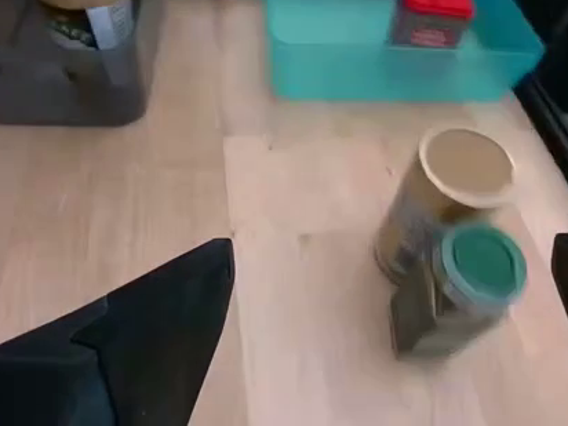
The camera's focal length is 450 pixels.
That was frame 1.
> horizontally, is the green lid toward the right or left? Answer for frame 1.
right
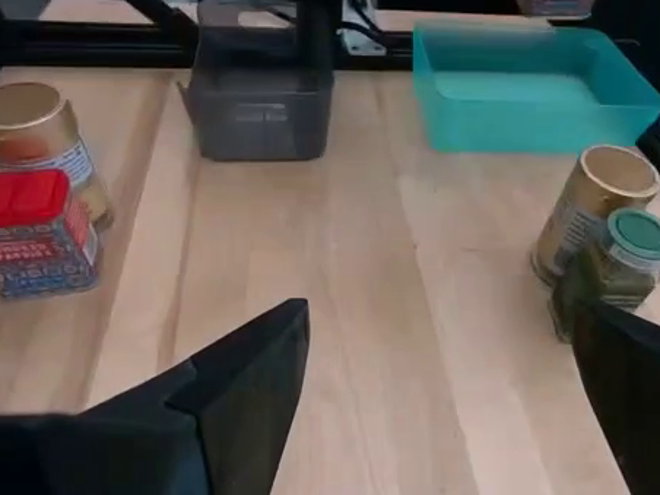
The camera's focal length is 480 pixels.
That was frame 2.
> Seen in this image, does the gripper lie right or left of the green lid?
left
